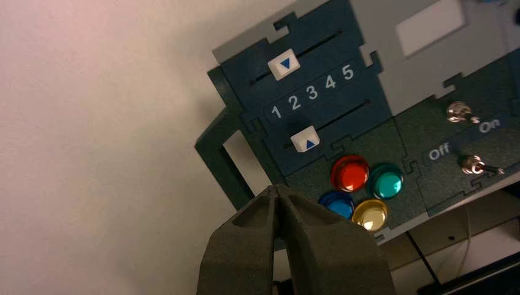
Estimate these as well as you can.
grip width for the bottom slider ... 0.02 m
